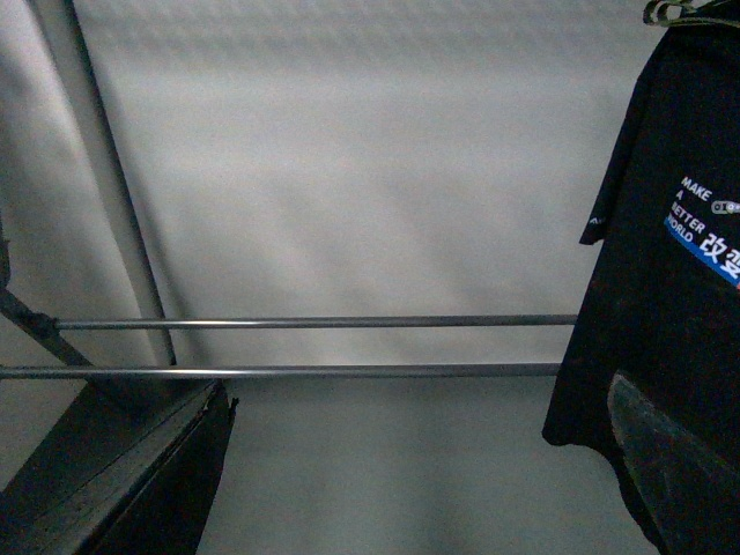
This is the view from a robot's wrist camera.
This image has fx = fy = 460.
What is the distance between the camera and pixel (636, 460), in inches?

3.5 inches

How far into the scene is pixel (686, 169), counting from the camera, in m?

0.609 meters

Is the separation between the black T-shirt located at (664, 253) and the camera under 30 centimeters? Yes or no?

no

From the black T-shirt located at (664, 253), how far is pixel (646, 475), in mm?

690 millimeters

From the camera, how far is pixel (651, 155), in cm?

63.8 centimeters

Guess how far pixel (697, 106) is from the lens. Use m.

0.578 meters

